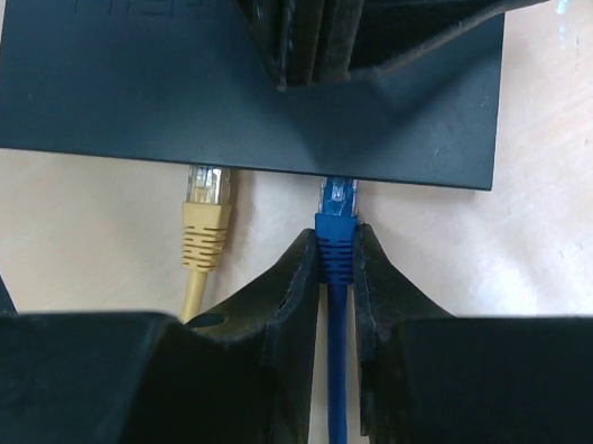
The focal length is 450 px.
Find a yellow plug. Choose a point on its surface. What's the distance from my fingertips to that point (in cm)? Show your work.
Where the fingertips would meet: pixel (337, 235), depth ≈ 14.9 cm
Yellow plug: pixel (207, 205), depth ≈ 14.1 cm
Ahead = object depth - fingertip depth = 14.1 - 14.9 = -0.8 cm
Right of the fingertips ≈ -4.1 cm
Down from the fingertips ≈ -1.0 cm
Straight-line distance = sqrt(ahead^2 + right^2 + down^2) = sqrt((-0.8)^2 + (-4.1)^2 + (-1.0)^2) = 4.3 cm
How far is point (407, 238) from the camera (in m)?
0.150
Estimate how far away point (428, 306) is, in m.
0.082
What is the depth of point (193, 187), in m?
0.142
